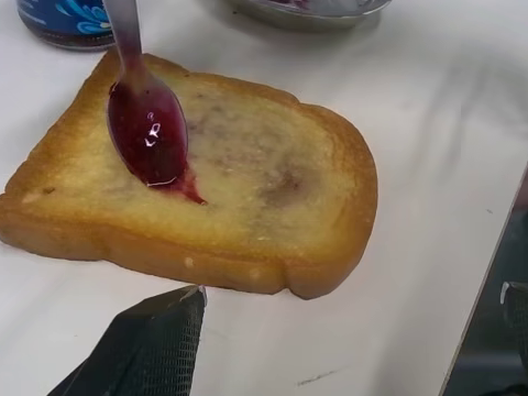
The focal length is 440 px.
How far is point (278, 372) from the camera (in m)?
0.157
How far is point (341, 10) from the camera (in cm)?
31.3
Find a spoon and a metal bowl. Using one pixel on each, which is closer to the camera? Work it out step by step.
Spoon: pixel (145, 113), depth ≈ 15.5 cm
Metal bowl: pixel (296, 12), depth ≈ 26.7 cm
Compare the depths: 15.5 < 26.7
Answer: spoon
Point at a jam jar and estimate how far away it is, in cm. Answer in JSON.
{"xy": [67, 20], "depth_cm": 21.8}
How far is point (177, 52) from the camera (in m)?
0.253
